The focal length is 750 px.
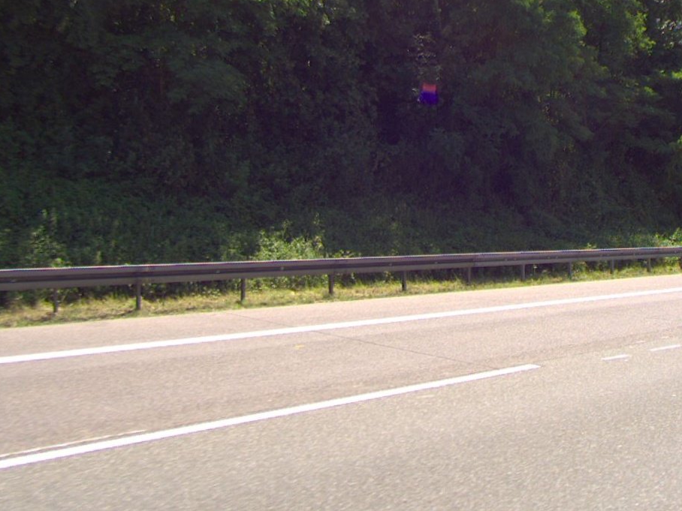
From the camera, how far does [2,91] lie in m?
20.3

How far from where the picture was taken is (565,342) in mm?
9055

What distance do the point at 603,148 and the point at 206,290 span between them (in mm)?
22038

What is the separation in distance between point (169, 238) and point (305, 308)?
4.48 meters

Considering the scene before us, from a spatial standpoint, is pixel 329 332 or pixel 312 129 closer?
pixel 329 332

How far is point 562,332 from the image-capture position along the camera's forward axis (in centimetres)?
992

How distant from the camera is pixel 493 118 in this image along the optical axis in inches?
941

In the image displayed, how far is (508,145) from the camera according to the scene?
2634cm

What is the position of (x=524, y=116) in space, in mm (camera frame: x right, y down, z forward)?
(6070, -4411, 24046)

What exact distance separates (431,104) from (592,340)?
14314 millimetres

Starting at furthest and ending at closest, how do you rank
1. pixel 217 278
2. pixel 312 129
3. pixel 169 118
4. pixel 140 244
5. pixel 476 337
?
pixel 312 129 → pixel 169 118 → pixel 140 244 → pixel 217 278 → pixel 476 337

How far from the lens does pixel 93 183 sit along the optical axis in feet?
56.8

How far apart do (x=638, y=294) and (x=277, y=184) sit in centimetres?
977

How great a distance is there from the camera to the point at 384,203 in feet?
69.7

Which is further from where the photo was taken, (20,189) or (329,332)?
(20,189)

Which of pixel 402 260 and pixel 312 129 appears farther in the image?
pixel 312 129

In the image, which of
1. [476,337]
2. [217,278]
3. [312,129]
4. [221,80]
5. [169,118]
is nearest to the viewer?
[476,337]

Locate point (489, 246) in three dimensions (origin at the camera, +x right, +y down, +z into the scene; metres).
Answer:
(4.19, -0.24, 20.74)

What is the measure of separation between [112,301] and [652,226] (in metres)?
22.2

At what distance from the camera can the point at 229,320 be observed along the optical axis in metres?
11.5

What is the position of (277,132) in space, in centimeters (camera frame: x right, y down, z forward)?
(-183, -352, 2216)

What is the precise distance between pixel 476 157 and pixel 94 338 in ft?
53.8

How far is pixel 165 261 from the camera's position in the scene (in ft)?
49.7
